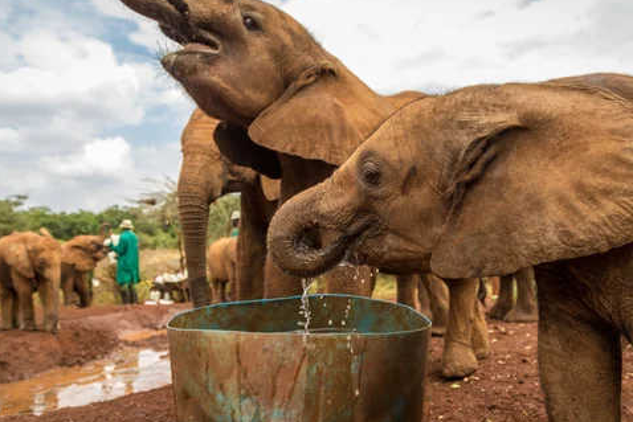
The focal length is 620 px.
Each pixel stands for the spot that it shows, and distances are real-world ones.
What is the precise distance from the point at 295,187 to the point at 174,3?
1486 millimetres

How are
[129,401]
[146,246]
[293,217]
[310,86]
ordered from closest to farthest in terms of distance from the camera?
[293,217]
[310,86]
[129,401]
[146,246]

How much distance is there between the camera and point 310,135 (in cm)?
394

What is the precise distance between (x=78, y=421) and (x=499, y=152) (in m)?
4.06

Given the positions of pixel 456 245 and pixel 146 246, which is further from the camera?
pixel 146 246

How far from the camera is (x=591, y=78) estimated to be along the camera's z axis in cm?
240

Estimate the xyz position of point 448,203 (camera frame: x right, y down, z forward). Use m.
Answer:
(0.49, -0.03, 2.30)

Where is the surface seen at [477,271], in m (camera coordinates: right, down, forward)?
(0.56, 0.21, 2.14)

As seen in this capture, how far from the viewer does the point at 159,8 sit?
4049 millimetres

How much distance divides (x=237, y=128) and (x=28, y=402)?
188 inches

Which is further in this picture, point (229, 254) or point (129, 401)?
point (229, 254)

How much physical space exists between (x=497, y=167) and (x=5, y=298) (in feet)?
40.2

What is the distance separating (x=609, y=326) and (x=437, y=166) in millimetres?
928

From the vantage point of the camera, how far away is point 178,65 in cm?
389

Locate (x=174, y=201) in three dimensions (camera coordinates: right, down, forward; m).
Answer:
(-5.70, -0.37, 25.08)

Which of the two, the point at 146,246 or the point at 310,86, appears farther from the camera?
the point at 146,246

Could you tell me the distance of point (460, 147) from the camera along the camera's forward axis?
2234 millimetres

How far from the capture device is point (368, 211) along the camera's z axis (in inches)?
97.9

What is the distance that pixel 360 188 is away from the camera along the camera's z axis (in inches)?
97.5

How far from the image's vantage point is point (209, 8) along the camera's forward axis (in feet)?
13.2

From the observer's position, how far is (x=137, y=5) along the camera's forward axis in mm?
4033

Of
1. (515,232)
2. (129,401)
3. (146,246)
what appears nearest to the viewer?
(515,232)

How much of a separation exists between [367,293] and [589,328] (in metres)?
1.85
